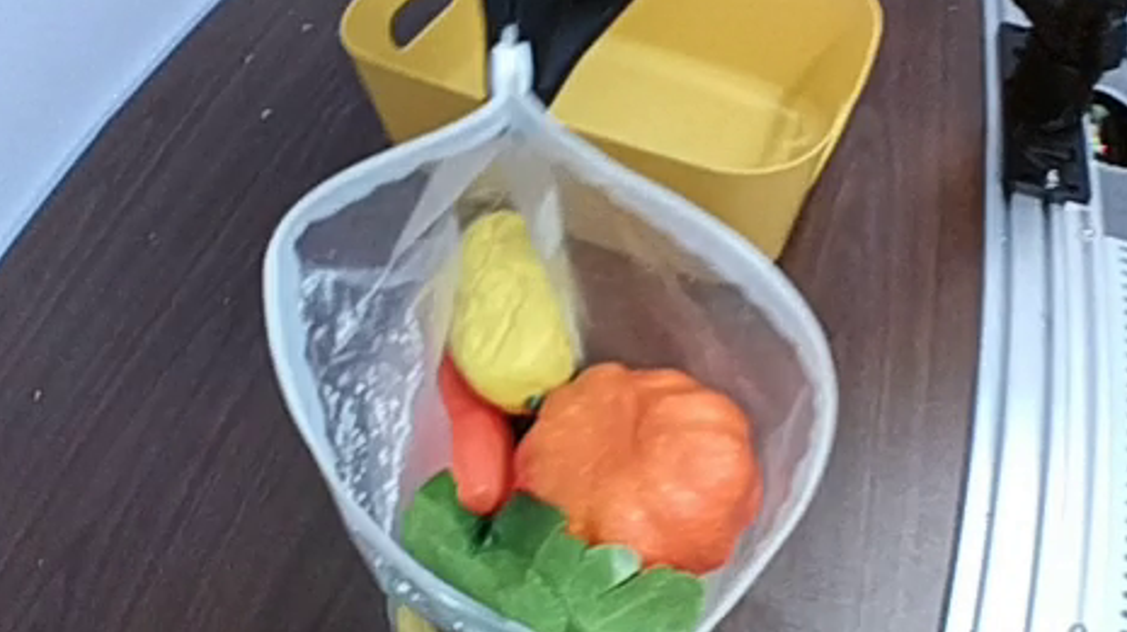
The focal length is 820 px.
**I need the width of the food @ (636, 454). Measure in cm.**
I'd say 7.4 centimetres.

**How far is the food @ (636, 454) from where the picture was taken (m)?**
Roughly 0.234 metres.

